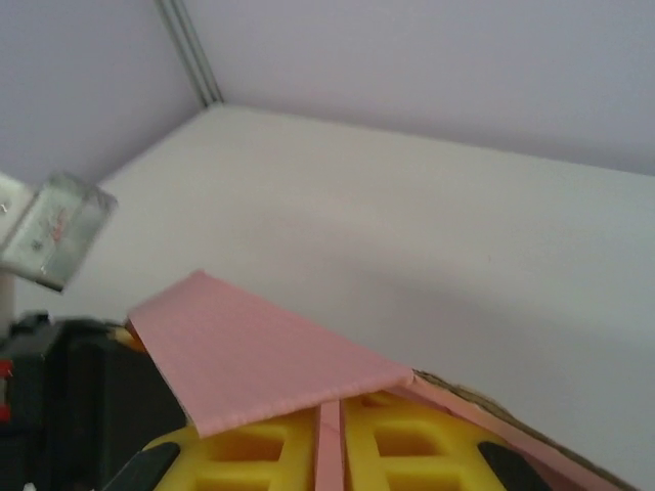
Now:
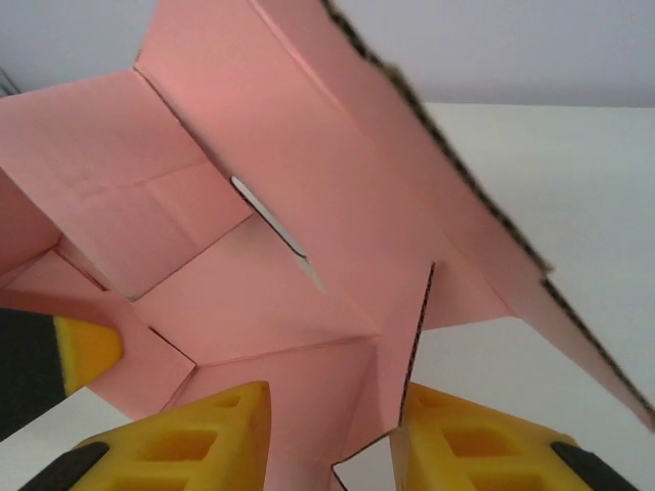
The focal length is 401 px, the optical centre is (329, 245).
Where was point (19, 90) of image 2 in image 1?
[221, 98]
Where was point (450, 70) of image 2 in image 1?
out of view
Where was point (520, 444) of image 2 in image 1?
on the gripper
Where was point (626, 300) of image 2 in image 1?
out of view
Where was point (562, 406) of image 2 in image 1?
out of view
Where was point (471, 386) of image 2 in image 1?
out of view
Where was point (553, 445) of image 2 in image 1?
on the gripper
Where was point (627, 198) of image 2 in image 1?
out of view
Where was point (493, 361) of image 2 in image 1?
out of view
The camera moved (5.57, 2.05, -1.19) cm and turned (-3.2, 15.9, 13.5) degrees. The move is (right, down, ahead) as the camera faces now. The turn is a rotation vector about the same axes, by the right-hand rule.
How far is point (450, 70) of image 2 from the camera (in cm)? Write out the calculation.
Match in image 1: out of view, so can't triangulate
Estimated depth ≈ 49.1 cm
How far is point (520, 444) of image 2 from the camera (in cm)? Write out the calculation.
Match in image 1: it moves with the camera, so can't triangulate
Estimated depth ≈ 6.4 cm
